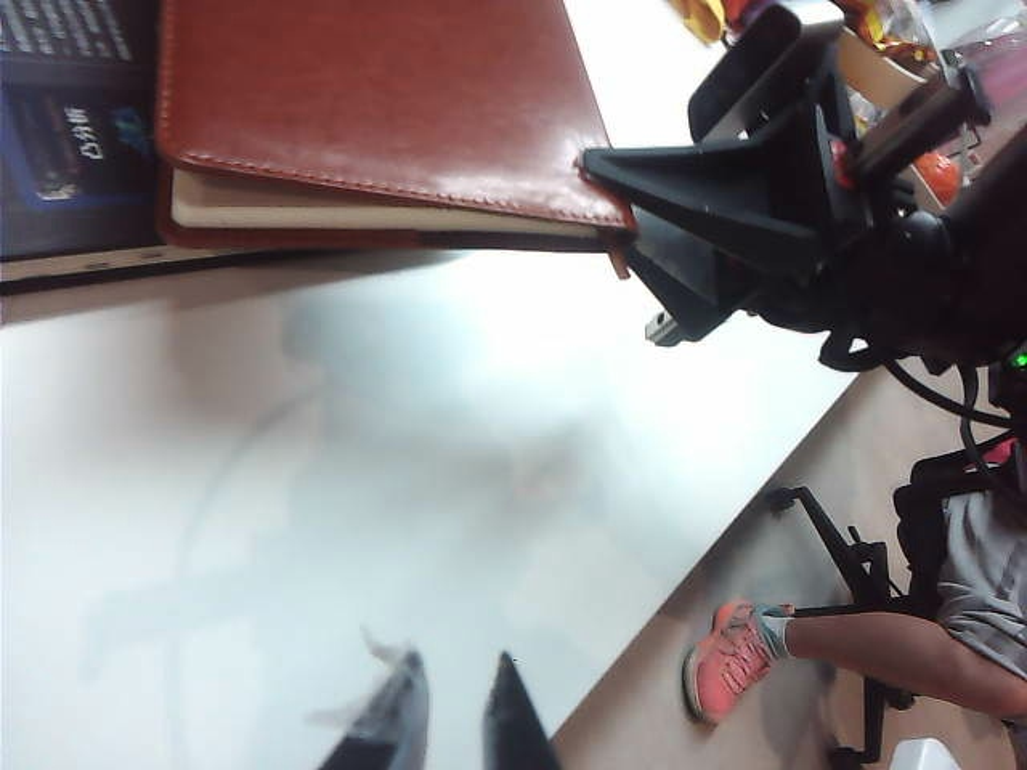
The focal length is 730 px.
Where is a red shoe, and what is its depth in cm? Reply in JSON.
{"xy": [732, 658], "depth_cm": 142.6}
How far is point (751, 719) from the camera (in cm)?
151.6
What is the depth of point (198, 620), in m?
0.236
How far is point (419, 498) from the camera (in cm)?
30.9
